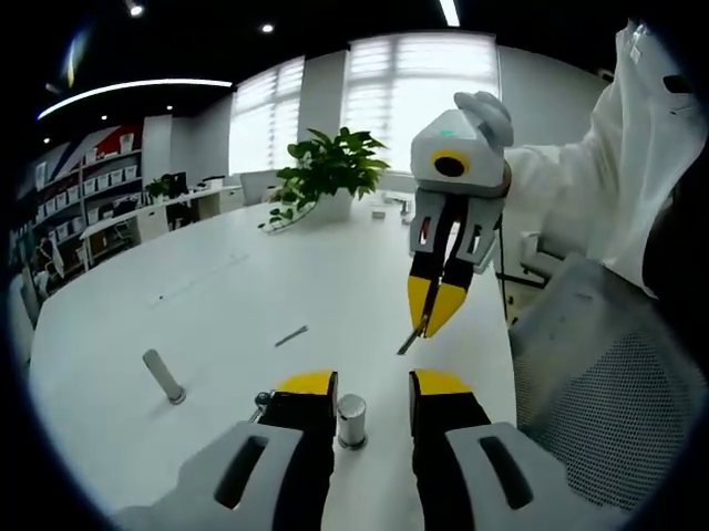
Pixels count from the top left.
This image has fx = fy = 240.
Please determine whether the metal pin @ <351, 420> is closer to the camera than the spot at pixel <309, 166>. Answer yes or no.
Yes.
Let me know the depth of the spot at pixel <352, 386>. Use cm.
22.5cm.
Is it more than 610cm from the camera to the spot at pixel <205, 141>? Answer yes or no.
No.
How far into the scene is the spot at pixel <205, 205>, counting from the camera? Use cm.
276.7cm.
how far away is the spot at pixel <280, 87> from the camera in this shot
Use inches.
99.1in.
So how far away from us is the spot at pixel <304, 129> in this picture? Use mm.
2564mm.
